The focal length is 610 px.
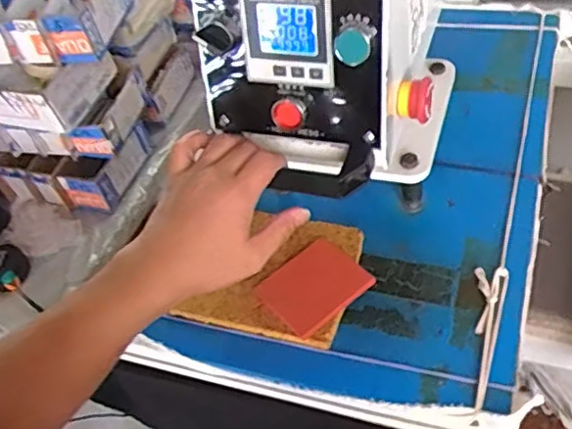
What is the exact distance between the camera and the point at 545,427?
1.482 m

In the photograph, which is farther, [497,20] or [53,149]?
[53,149]

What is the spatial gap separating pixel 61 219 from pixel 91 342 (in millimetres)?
688

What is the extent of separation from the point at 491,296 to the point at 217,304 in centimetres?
27.1

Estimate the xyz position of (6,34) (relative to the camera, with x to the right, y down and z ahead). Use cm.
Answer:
(-40.3, -26.0, 90.7)

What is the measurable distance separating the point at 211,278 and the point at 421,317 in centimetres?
23.0

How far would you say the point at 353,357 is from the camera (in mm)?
567

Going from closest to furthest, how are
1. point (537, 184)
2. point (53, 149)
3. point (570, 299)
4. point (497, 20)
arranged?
point (537, 184), point (570, 299), point (497, 20), point (53, 149)

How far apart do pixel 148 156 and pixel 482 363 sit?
2.551 ft

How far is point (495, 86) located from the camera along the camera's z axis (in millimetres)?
768

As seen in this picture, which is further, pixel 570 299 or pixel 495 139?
pixel 570 299

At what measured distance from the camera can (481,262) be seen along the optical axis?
2.001ft

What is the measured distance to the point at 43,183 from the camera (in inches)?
42.43

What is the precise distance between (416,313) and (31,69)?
2.340 feet

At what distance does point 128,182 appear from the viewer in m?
1.108

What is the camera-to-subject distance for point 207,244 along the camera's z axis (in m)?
0.452

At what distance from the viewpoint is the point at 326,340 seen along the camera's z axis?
22.78 inches

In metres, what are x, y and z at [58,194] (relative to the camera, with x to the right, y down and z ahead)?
(-0.390, -0.034, 1.071)

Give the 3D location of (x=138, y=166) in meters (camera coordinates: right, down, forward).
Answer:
(-0.265, -0.086, 1.116)

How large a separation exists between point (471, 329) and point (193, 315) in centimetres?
27.4

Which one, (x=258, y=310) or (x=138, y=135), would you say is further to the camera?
(x=138, y=135)

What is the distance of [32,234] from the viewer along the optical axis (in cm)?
108.9

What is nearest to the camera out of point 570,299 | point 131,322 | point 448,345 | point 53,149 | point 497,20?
point 131,322
